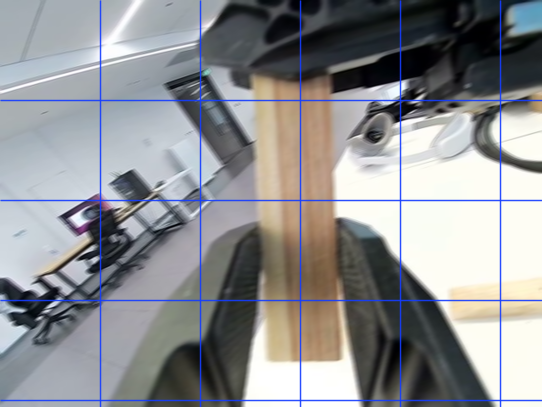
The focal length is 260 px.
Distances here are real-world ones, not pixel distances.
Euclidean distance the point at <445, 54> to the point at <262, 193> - 3 in
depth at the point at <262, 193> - 4 in
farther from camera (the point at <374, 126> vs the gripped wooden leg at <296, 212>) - the point at <374, 126>
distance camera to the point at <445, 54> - 4 in
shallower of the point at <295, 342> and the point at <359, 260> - the point at <359, 260>
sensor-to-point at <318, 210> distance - 4 in
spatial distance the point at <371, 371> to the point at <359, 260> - 1 in
